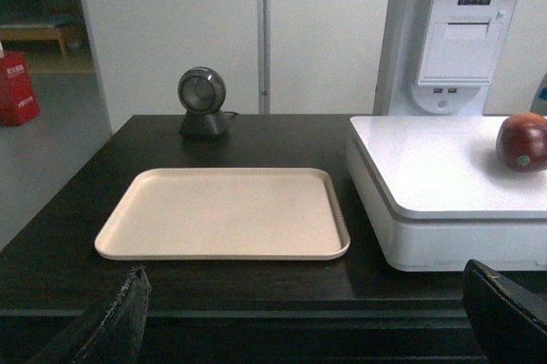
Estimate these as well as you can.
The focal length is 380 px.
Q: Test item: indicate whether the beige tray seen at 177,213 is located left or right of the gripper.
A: Left.
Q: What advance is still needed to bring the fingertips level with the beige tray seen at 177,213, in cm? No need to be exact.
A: Roughly 36 centimetres.
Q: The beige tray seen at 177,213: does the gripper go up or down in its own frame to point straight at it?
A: Down.
